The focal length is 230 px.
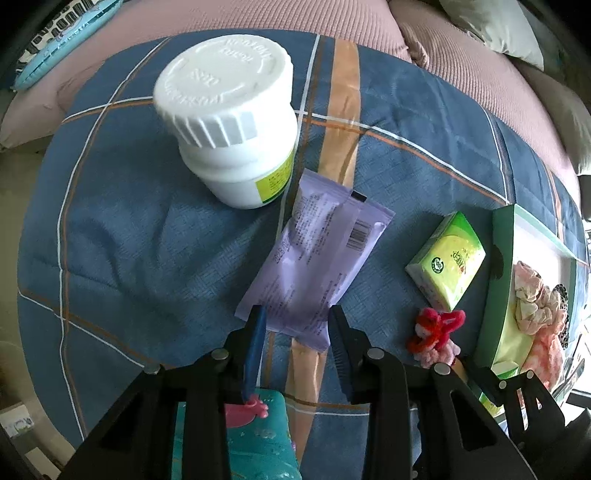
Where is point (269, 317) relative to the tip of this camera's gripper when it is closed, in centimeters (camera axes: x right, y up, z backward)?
(-1.5, -0.4, -0.4)

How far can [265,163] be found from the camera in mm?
90

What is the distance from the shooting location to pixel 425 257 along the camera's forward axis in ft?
0.43

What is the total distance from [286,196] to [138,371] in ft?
0.57

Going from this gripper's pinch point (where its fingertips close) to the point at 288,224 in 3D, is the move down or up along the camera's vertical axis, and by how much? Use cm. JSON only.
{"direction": "up", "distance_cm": 5.2}

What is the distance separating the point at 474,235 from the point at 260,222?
0.16 m

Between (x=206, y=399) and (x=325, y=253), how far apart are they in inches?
3.81

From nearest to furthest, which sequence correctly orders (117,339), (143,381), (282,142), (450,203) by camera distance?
(143,381) < (282,142) < (117,339) < (450,203)

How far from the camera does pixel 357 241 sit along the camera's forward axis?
0.13 meters

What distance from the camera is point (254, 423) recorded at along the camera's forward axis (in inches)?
3.73

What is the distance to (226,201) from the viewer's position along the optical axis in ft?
0.42

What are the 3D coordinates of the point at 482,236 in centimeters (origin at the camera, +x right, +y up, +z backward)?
(17.4, 1.7, -15.6)

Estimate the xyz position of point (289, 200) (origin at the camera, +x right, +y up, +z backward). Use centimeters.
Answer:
(-0.4, 3.5, -14.6)

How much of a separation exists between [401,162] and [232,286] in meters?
0.15

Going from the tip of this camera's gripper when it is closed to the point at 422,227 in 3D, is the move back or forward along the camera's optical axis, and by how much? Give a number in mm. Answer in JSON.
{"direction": "forward", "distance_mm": 20}

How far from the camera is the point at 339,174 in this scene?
0.487 ft

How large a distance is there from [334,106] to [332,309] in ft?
0.50

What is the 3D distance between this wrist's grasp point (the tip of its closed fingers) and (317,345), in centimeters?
2.9

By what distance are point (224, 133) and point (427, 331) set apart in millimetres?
163

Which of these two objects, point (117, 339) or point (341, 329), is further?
point (117, 339)

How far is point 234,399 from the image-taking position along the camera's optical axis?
0.06 metres

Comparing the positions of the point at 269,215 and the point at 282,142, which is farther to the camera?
the point at 269,215

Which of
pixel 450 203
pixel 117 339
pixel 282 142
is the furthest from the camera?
pixel 450 203

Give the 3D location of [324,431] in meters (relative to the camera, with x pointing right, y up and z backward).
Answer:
(0.023, -0.136, -0.134)

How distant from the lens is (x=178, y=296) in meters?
0.14

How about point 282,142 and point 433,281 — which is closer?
point 282,142

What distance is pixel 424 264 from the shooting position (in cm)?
12.9
